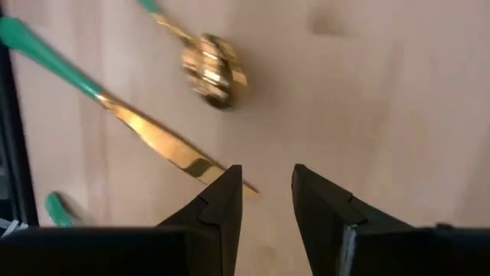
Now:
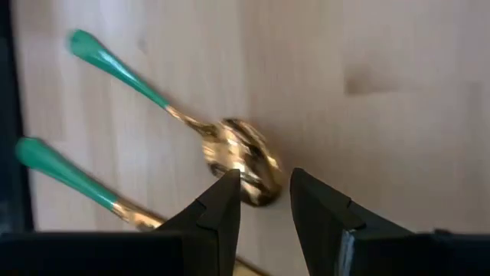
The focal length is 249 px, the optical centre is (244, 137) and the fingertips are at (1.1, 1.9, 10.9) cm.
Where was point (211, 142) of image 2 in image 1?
[191, 51]
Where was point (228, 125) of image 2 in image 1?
[207, 39]
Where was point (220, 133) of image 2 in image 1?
[198, 45]
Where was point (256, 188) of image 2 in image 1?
[223, 92]
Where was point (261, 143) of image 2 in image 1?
[234, 60]
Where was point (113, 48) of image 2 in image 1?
out of view
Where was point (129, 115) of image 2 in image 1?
[117, 14]
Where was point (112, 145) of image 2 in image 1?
[98, 41]
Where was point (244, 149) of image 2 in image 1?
[217, 62]
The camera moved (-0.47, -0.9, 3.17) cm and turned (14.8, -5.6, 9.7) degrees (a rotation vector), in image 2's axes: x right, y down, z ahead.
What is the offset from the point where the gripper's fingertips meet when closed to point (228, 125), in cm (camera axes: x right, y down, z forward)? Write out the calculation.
In image 1: (207, 39)
Lens distortion: small
Without the rotation = (207, 39) rotated by (-14.8, 5.6, -9.7) degrees = (224, 113)
Shift in y = 113 − 125 = -12 px
Pixels from centre = 113 − 137 = -24 px
Depth = (focal length × move down − pixels from centre × move ahead) / shift = (249 × (-0.9) − (-24) × 3.17) / (-12) = (-224.1 − (-76.08)) / (-12) = -148.02 / (-12) = 12.3 cm
Right of the camera = (x − centre x) × depth / focal length = (228 − 244) × 12.3 / 249 = -0.8 cm
Down from the camera = (y − centre y) × depth / focal length = (125 − 137) × 12.3 / 249 = -0.6 cm
From the fingertips = (right, down, depth) − fingertips = (-0.8, -0.6, 12.3) − (1.1, 1.9, 10.9) = (-1.9, -2.5, 1.4) cm
Would closing now pinch that exact spot? no
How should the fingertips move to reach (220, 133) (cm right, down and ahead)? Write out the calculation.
In image 1: (198, 45)
Lens distortion: small, but the parallax is too slight for a reliable depth
Estimated depth ≈ 12.7 cm
Right of the camera = (x − centre x) × depth / focal length = (220 − 244) × 12.7 / 249 = -1.2 cm
Down from the camera = (y − centre y) × depth / focal length = (133 − 137) × 12.7 / 249 = -0.2 cm
From the fingertips = (right, down, depth) − fingertips = (-1.2, -0.2, 12.7) − (1.1, 1.9, 10.9) = (-2.3, -2.1, 1.8) cm
Would closing now pinch that exact spot? no
